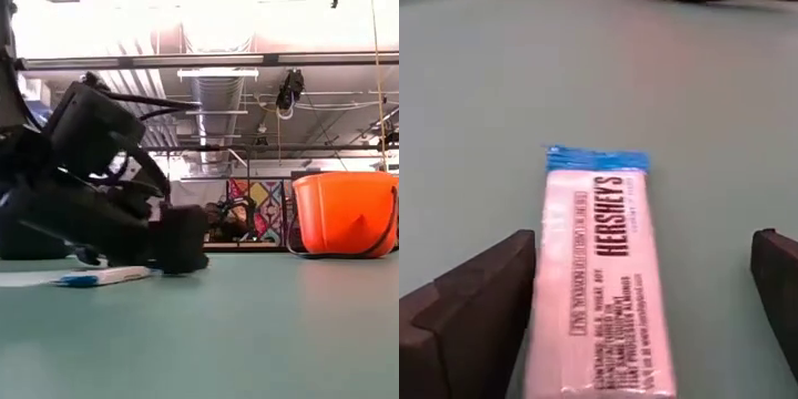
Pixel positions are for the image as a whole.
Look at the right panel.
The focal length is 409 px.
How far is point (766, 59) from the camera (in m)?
0.20
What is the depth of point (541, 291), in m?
0.09
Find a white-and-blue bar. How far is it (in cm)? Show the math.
Pixel: (603, 274)
Edges: (537, 272), (659, 272)
Span in the image = 659 - 537 = 122 px
Physical span ≈ 2.8 cm
Depth = focal length · physical span / span in the image = 409 · 2.8 / 122 = 9.4 cm
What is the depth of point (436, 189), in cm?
13.0
